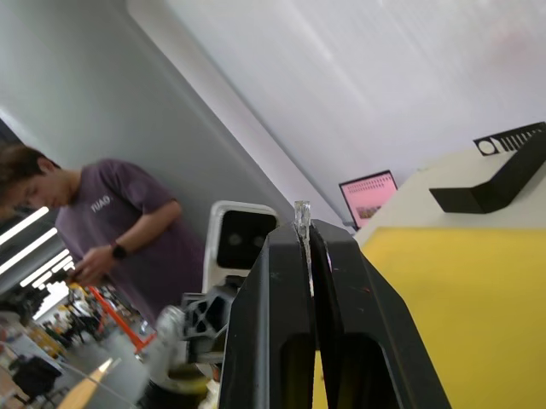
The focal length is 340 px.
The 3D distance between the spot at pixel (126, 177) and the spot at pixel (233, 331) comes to one hundred twenty-four centimetres.
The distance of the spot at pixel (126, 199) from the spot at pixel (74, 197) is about eighteen centimetres.
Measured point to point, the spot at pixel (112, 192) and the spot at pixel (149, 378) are one hundred two centimetres apart.
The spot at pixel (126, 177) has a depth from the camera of one hundred eighteen centimetres.
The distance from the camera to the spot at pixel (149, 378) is twenty-nine centimetres.
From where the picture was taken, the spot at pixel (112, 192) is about one hundred nineteen centimetres away.
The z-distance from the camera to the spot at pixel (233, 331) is six centimetres.
